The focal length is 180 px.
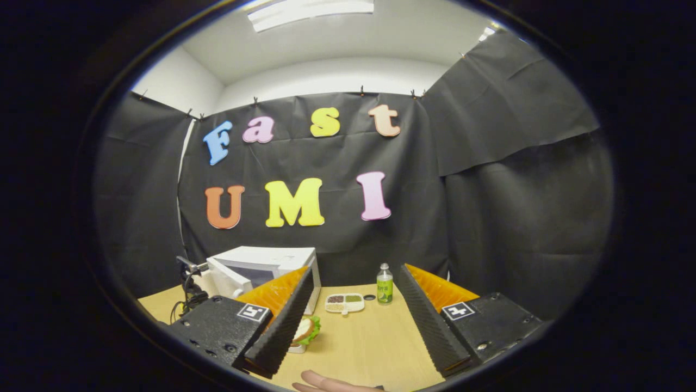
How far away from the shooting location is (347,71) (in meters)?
1.19

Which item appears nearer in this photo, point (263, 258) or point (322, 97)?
point (263, 258)

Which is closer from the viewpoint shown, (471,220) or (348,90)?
(471,220)

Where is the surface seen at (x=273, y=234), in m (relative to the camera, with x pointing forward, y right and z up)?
(0.935, -0.454, -0.233)

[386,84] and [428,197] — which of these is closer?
[428,197]

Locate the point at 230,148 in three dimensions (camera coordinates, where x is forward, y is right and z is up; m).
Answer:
(0.928, -0.815, 0.396)

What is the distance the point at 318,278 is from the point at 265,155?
2.813 ft

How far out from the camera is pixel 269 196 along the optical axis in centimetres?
96.0

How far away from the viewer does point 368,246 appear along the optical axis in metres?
0.90

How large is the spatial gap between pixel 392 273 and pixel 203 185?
138.3cm

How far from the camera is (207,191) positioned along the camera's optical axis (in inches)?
34.51

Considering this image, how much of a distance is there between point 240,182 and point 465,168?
1289 millimetres

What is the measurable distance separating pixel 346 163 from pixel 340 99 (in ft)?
1.82

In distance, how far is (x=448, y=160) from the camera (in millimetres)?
824

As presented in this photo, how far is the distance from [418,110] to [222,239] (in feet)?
5.45

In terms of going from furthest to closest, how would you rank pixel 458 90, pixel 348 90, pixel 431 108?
pixel 348 90
pixel 431 108
pixel 458 90

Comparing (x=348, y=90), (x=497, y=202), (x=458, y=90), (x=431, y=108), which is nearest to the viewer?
(x=497, y=202)

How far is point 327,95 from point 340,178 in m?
0.72

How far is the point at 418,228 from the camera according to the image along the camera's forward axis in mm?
896

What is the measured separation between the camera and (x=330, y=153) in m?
0.97

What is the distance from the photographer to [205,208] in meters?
0.87

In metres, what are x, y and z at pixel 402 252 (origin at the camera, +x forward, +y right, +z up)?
(0.892, 0.292, -0.332)

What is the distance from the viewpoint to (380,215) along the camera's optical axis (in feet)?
3.02
